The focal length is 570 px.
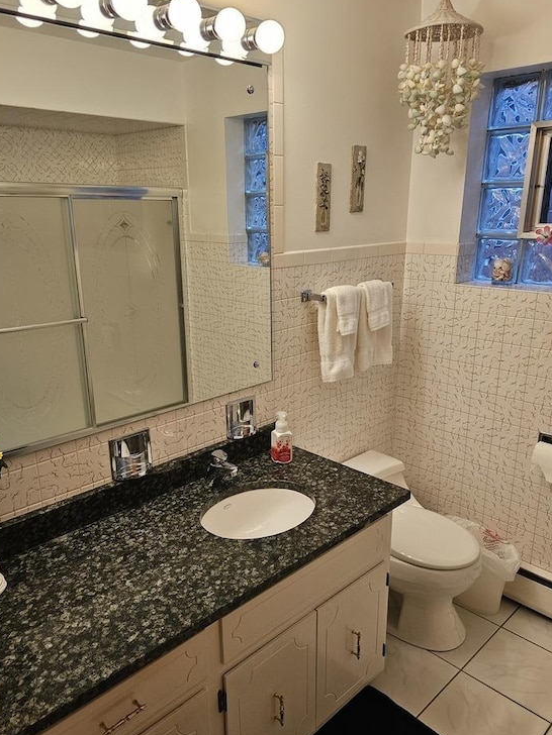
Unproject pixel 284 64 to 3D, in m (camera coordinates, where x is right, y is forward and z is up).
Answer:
(0.03, 1.80, 0.94)

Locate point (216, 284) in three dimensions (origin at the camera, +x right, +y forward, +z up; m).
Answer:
(-0.18, 1.79, 0.26)

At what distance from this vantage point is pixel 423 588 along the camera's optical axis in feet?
6.51

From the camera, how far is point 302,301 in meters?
2.04

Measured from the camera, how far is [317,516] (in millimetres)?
1586

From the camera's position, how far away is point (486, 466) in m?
2.37

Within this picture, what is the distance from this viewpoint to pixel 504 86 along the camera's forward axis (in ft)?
7.24

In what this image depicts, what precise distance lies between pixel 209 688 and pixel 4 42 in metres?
1.50

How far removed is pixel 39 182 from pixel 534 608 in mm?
2324

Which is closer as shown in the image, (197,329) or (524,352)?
(197,329)

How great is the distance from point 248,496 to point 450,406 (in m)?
1.09

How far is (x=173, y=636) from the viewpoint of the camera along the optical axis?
3.71ft

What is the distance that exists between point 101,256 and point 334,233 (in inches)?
36.3

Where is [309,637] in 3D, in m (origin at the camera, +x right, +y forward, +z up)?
(0.09, 1.54, -0.74)

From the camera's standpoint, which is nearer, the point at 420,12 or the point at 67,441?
the point at 67,441

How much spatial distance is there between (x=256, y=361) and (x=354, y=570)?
0.74 meters

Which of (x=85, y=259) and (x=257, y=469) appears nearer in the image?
(x=85, y=259)

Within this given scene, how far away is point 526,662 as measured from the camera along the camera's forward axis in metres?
2.04

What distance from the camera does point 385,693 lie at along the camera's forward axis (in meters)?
1.92

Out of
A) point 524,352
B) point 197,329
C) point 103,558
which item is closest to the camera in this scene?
point 103,558

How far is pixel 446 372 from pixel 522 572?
87 cm

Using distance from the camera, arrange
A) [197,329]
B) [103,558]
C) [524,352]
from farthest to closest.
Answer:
1. [524,352]
2. [197,329]
3. [103,558]

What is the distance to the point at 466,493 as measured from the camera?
246 centimetres
